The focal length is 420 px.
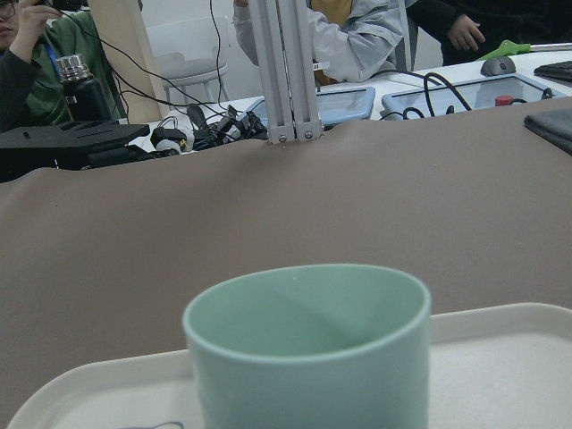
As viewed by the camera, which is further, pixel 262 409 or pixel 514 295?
pixel 514 295

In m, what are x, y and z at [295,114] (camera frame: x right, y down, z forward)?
(0.011, -0.126, 0.513)

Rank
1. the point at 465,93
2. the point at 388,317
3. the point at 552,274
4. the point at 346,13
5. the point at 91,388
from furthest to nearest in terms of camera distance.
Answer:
the point at 346,13, the point at 465,93, the point at 552,274, the point at 91,388, the point at 388,317

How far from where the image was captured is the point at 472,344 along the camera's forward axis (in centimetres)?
22.4

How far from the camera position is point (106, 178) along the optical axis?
1.728 feet

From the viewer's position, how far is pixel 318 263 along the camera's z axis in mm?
311

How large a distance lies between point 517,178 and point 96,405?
37.2cm

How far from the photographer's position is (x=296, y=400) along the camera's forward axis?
137 millimetres

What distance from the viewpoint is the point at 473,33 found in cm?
139.5

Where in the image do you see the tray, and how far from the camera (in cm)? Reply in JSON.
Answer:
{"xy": [500, 358], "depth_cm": 21.4}

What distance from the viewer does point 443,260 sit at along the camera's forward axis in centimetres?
29.2

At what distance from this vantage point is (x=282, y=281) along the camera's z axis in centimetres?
20.8

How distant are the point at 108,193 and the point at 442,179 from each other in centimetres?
36.6

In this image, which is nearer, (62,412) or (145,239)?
(62,412)

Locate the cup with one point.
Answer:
(308, 349)

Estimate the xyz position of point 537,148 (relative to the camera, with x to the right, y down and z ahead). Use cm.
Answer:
(25.3, -6.9, 41.8)

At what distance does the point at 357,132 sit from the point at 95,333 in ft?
1.224

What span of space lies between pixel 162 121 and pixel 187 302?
0.937m

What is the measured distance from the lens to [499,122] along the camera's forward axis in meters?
0.489
